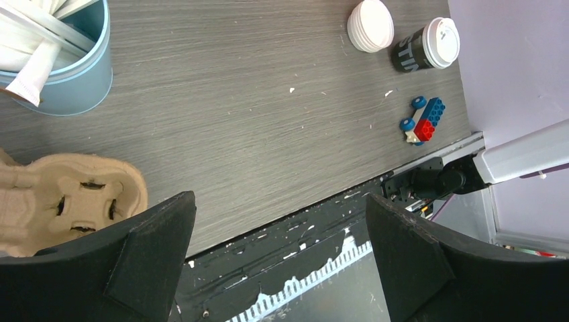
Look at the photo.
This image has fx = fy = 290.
| more distant: pixel (x=392, y=189) or pixel (x=96, y=209) | Pixel (x=392, y=189). |
| more distant: pixel (x=171, y=151) or pixel (x=302, y=302) | Pixel (x=302, y=302). |
| more distant: pixel (x=172, y=168) or pixel (x=272, y=58) | Pixel (x=272, y=58). |
| distance pixel (x=302, y=302) to pixel (x=272, y=58) | 399 mm. |
